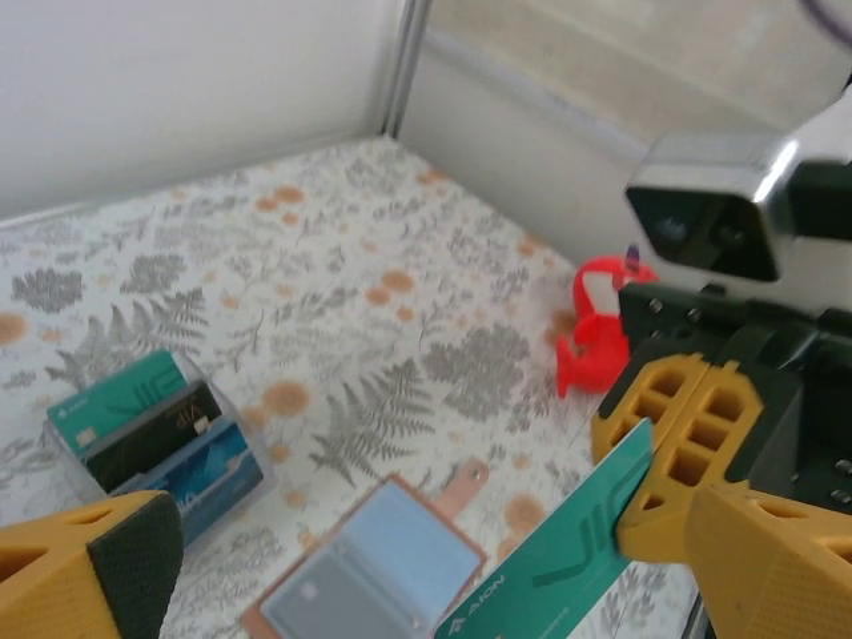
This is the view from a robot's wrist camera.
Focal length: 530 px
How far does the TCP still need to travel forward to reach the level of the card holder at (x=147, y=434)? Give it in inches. Roughly 8.6 inches ahead of the tips.
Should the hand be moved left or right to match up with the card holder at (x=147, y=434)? Easy: left.
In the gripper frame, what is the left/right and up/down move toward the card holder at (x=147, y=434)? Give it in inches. Move 7.6 inches left and 6.1 inches down.
